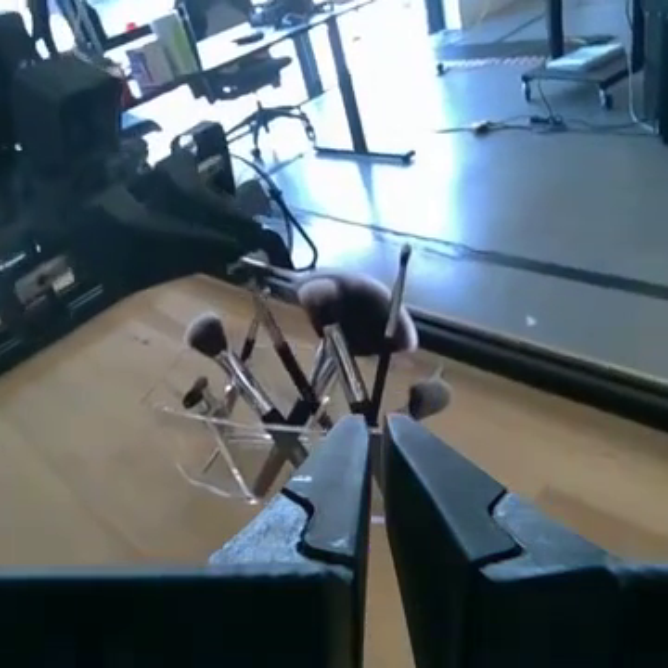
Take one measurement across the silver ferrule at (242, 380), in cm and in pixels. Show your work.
Physical size ≈ 4.2 cm
Endpoints: (224, 353), (265, 412)
Size in the image = √((265 − 224)² + (412 − 353)²) = 72 px
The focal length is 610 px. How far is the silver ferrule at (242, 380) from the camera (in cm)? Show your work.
Distance from the camera = focal length × physical size ÷ size in the image = 610 × 4.2 ÷ 72 = 35.6 cm
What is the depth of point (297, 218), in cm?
285.8
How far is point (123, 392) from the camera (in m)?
0.531
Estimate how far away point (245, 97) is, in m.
3.513
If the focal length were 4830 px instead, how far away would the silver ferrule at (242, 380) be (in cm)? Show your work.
Distance from the camera = focal length × physical size ÷ size in the image = 4830 × 4.2 ÷ 72 = 281.8 cm
